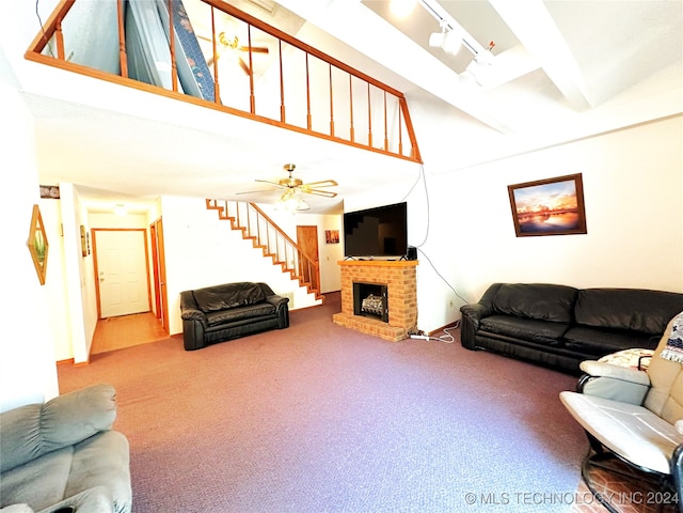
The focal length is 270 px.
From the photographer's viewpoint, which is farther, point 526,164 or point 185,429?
point 526,164

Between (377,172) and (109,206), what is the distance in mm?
5361

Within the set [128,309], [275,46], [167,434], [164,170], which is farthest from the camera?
[128,309]

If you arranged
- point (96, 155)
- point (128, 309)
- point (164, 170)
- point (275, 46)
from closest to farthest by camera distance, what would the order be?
point (96, 155) < point (164, 170) < point (275, 46) < point (128, 309)

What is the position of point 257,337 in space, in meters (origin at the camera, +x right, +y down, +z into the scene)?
(-1.35, 1.30, 4.38)

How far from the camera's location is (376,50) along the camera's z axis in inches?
67.1

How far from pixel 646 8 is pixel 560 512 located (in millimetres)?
3327

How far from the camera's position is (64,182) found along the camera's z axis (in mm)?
3412

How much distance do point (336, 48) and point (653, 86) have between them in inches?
136

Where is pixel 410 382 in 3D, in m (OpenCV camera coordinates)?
(0.69, 1.26, 2.74)

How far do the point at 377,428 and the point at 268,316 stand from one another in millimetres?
3003

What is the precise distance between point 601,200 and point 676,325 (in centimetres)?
180

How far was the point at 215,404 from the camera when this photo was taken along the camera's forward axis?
2455 millimetres

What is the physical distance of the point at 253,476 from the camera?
1657 mm

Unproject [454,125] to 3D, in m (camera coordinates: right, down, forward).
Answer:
(1.54, -1.79, 3.72)

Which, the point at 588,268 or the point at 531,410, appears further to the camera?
the point at 588,268

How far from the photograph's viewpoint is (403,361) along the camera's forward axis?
10.6 feet

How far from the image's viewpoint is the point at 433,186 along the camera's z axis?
4105 millimetres

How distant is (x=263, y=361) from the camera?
336cm

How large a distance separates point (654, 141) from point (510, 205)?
135cm

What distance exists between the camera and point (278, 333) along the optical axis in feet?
14.7

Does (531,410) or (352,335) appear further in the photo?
(352,335)

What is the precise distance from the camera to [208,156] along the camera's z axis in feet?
8.98
